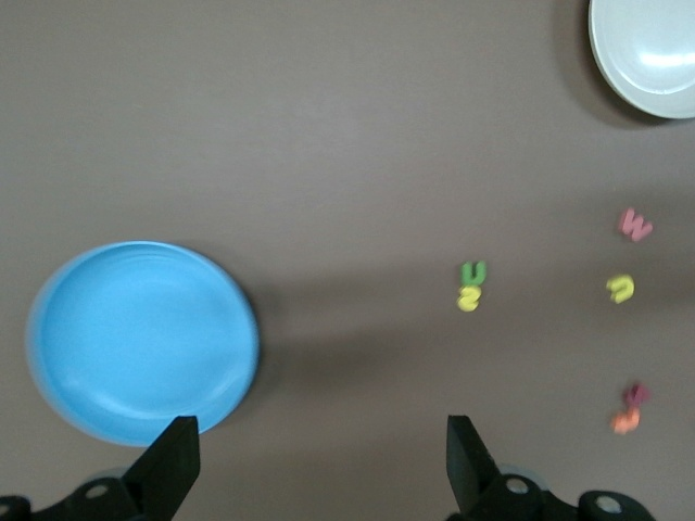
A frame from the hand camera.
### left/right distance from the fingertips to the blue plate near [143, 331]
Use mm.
190 mm left.

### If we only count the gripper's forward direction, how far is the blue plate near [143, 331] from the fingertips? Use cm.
About 24 cm.

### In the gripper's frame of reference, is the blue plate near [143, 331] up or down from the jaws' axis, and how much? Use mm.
23 mm down.

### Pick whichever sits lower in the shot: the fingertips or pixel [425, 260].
The fingertips.

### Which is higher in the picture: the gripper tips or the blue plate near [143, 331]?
The blue plate near [143, 331].

